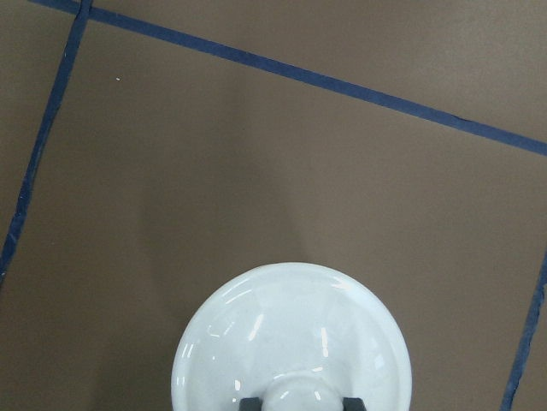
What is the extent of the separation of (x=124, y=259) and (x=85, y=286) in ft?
0.115

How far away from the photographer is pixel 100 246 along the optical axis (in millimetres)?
300

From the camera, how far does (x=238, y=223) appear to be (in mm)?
303

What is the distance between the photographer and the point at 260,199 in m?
0.304

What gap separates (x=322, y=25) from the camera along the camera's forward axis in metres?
0.307

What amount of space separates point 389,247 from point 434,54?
0.506ft

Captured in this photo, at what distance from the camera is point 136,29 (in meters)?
0.303

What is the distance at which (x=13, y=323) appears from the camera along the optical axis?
0.977 feet

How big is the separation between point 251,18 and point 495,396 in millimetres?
348

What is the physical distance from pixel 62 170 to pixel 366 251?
0.783 feet

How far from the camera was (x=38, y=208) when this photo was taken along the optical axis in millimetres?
299

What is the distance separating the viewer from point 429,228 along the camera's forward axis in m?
0.307

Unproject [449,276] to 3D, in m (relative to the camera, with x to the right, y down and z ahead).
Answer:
(0.136, 0.053, 0.307)

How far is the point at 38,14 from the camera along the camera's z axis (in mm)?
302

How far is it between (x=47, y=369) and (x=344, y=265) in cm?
23.7

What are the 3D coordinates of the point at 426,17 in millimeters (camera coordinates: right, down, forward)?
(119, -148, 309)

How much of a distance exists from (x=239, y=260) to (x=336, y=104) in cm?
14.1

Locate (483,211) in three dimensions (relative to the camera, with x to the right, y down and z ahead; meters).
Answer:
(0.162, 0.003, 0.308)
